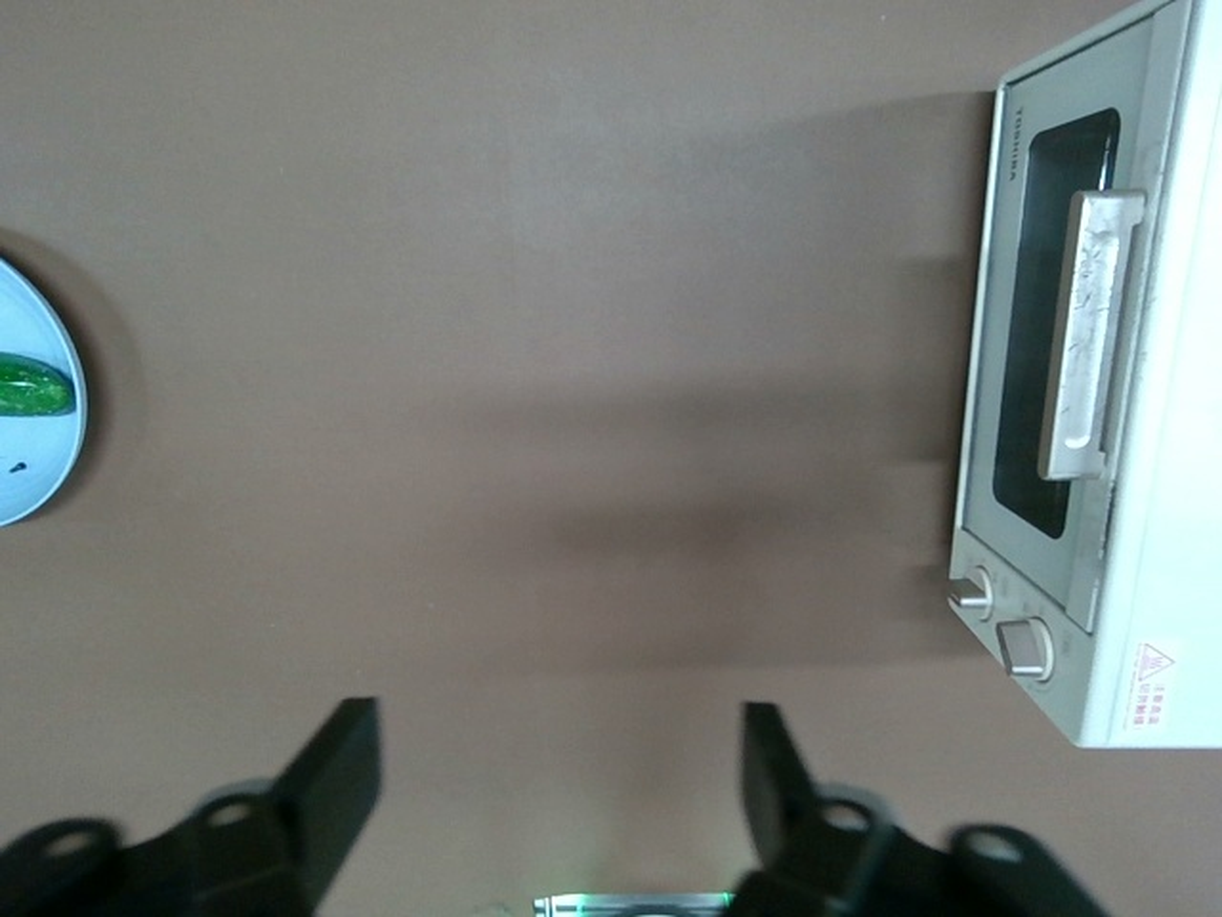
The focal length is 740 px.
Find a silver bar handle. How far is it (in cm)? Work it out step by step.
Position in the image: (1104, 218)
Edge pixels: (1071, 478), (1109, 192)
Span in the image = √((1109 - 1071)² + (478 - 192)²) = 289 px
Physical span ≈ 13.4 cm
Depth = focal length · physical span / span in the image = 740 · 13.4 / 289 = 34.3 cm
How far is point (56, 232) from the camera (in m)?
0.53
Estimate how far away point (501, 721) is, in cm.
61.5
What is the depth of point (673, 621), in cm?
59.0
